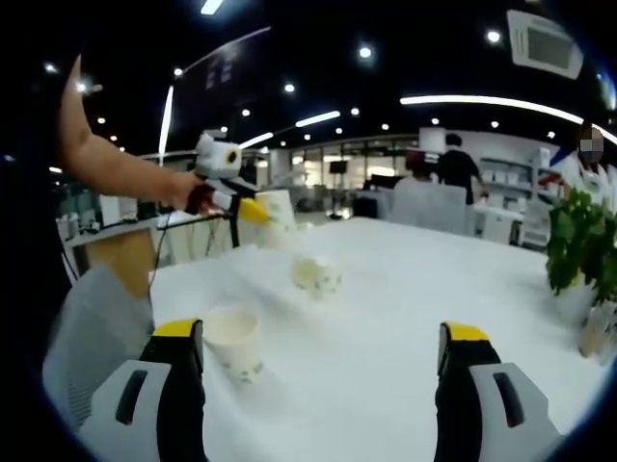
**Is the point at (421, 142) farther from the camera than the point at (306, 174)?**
nope

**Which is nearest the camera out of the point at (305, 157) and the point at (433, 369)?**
the point at (433, 369)

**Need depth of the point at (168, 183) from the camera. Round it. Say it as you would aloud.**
twenty-nine centimetres

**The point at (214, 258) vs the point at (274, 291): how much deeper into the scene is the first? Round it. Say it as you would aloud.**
eighteen centimetres

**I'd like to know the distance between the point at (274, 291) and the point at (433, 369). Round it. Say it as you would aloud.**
thirty-seven centimetres

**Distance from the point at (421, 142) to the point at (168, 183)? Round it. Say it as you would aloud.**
five hundred sixty-three centimetres

